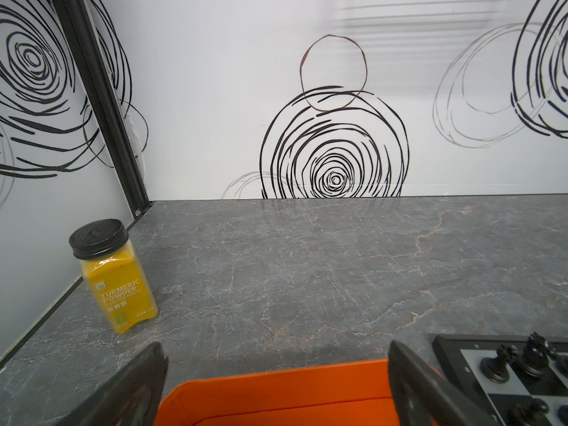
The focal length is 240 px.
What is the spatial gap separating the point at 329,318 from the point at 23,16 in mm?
534

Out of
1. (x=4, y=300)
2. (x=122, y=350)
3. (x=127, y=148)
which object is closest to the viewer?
(x=122, y=350)

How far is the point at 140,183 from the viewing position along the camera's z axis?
1.663ft

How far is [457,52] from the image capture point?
1.404 feet

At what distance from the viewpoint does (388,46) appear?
42.5 centimetres

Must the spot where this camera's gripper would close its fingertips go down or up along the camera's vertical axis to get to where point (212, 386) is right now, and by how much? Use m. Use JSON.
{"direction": "down", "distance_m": 0.053}

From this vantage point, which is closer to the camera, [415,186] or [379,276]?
[379,276]

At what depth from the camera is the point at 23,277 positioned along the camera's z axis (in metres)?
0.30

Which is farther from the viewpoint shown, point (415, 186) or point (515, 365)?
point (415, 186)

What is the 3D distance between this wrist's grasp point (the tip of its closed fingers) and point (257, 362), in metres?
0.15

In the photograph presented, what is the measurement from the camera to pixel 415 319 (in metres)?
0.26

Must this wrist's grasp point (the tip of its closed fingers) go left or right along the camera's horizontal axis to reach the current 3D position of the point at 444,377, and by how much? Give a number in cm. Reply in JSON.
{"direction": "right", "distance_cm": 14.3}

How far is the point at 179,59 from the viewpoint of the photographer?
1.424 feet

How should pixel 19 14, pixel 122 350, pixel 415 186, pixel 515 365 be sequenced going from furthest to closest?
1. pixel 415 186
2. pixel 19 14
3. pixel 122 350
4. pixel 515 365

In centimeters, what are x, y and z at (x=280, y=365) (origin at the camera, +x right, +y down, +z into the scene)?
(-0.4, 13.2, 21.8)

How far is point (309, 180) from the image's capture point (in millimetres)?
529

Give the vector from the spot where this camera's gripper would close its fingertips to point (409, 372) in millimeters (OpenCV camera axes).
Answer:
(45, -3, -14)

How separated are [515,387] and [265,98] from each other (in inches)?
18.96

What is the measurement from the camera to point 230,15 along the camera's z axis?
1.334ft

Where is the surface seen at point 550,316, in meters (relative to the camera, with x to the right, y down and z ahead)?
(0.284, 0.103, 0.260)

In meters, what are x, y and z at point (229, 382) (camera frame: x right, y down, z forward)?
(-0.036, 0.104, 0.153)

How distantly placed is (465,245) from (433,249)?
53 mm

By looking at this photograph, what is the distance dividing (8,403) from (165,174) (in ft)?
1.33

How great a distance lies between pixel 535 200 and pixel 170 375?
2.163ft

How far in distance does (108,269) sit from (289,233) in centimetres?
24.8

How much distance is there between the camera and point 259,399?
0.17 m

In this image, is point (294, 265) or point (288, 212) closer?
point (294, 265)
